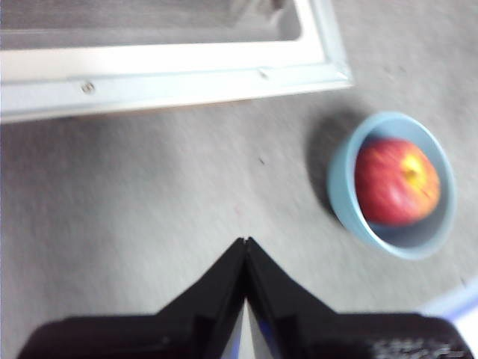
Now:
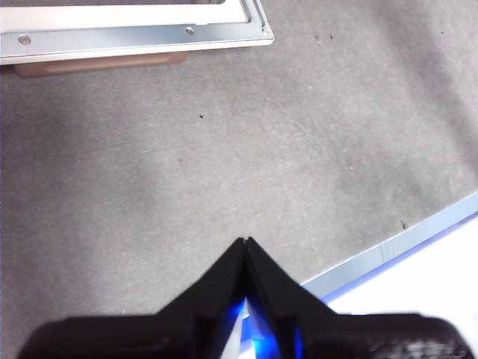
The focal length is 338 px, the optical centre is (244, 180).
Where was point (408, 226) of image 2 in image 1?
[468, 283]
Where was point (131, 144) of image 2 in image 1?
[188, 194]
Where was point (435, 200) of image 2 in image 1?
out of view
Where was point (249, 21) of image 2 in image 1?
[325, 60]
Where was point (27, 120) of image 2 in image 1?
[82, 166]
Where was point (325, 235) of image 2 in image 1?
[384, 297]
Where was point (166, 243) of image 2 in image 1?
hidden
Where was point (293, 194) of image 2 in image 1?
[353, 251]
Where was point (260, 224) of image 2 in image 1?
[316, 285]
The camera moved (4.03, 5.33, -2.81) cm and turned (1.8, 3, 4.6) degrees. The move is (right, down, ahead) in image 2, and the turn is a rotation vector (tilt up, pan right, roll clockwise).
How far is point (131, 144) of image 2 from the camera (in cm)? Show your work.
Match in image 1: (188, 194)
Lens distortion: small
Without the rotation = (188, 194) rotated by (-1.8, -3, -4.6) degrees = (171, 210)
Parallax in y = 210 - 144 = 66 px
Pixels from centre = 210 - 180 = 30 px
Depth = (focal length * move down - pixels from centre * move ahead) / parallax = (338 * 5.33 - 30 * (-2.81)) / 66 = (1801.54 - (-84.3)) / 66 = 1885.84 / 66 = 28.6 cm
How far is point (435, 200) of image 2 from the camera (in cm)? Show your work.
Match in image 1: out of view, so can't triangulate
Depth by eye ~ 44.4 cm
